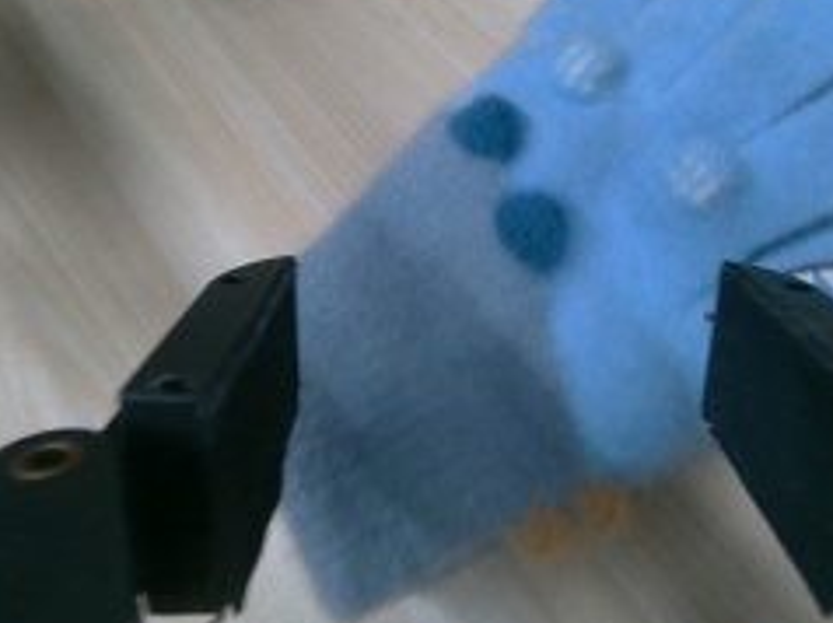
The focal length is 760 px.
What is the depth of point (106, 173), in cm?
18.7
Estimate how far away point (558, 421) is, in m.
0.13
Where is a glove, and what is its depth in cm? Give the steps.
Position in the image: (635, 292)
Edges: (497, 65), (687, 451)
Size in the image = √((687 - 497)² + (451 - 65)²) = 430 px
Physical size ≈ 7.7 cm
Distance from the camera = focal length · physical size / size in the image = 760 · 7.7 / 430 = 13.6 cm
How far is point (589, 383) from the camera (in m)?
0.13
